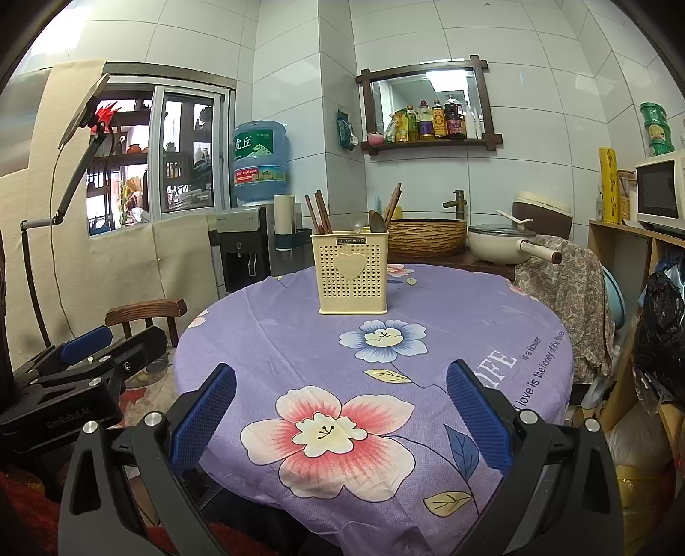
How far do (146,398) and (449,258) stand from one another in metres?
1.062

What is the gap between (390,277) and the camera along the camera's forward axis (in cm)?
74.3

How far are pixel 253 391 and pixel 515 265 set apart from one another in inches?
36.27

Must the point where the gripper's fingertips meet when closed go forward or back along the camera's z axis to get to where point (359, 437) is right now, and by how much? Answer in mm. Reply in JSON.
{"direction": "forward", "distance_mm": 84}

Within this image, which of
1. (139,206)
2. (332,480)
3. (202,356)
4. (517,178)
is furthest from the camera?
(517,178)

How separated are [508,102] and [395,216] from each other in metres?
0.941

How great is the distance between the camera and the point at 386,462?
0.599 ft

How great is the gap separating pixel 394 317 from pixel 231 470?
370mm

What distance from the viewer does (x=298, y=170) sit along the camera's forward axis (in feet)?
3.908

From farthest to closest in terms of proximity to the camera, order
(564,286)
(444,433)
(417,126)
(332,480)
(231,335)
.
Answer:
(417,126)
(564,286)
(231,335)
(444,433)
(332,480)

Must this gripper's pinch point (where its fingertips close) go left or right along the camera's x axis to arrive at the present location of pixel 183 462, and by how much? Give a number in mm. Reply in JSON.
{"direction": "left", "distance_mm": 53}

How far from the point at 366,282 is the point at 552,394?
0.364m

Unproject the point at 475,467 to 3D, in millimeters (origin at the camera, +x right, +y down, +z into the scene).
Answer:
(115, 153, 165)

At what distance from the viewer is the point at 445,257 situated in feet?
3.250

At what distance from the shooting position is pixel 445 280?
2.196 ft

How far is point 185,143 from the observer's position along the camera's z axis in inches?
41.29

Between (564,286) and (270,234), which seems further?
(270,234)

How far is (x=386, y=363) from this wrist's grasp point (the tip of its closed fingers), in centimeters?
22.3

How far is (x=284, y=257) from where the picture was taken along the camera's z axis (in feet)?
3.669

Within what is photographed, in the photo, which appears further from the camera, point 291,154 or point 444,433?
point 291,154

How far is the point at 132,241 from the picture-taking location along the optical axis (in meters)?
0.822

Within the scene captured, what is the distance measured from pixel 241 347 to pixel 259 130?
1013 mm

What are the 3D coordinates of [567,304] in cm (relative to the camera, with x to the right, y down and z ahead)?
(80.8, 5.6, 68.4)

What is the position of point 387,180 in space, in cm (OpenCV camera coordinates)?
(25.6, -61.5, 139.1)

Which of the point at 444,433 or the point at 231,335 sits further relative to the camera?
the point at 231,335

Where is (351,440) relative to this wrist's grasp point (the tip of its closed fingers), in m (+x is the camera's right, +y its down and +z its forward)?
(0.007, 0.101, 0.081)

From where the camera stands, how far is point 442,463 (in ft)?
0.565
